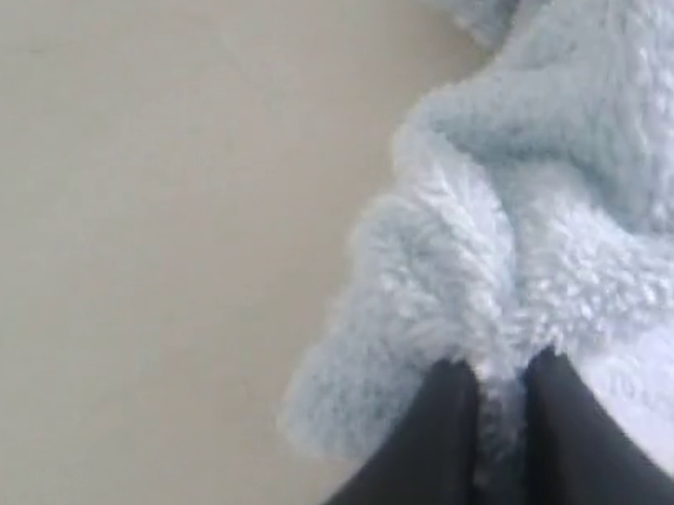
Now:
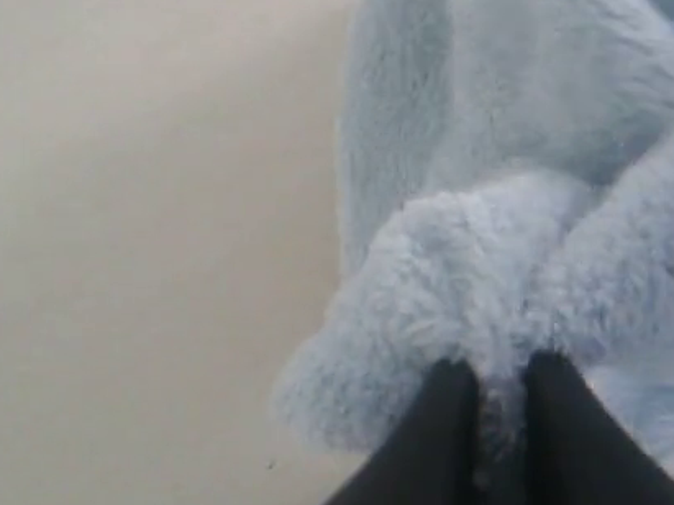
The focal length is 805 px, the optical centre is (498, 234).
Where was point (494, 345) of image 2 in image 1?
moved
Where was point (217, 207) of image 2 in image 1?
[95, 323]
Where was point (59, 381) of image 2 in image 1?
out of view
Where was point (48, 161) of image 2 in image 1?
out of view
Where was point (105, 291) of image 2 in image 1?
out of view
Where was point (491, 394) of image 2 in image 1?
moved
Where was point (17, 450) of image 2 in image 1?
out of view
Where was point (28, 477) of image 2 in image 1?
out of view
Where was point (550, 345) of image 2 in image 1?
moved
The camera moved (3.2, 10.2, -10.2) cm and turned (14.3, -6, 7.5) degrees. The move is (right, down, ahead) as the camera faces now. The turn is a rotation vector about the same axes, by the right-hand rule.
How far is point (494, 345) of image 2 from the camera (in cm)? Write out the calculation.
In image 1: it moved, so can't triangulate
Estimated depth ≈ 12.1 cm
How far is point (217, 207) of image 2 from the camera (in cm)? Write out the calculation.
In image 1: (95, 323)
Lens distortion: small
Without the rotation = (95, 323) rotated by (-14.3, 6, -7.5) degrees = (201, 576)
Shift in y = 576 − 207 = 369 px
Pixels from centre = 576 − 234 = 342 px
Depth = (focal length × move down − pixels from centre × move ahead) / shift = (805 × 10.2 − 342 × (-10.2)) / 369 = (8211 − (-3488.4)) / 369 = 11699.4 / 369 = 31.7 cm
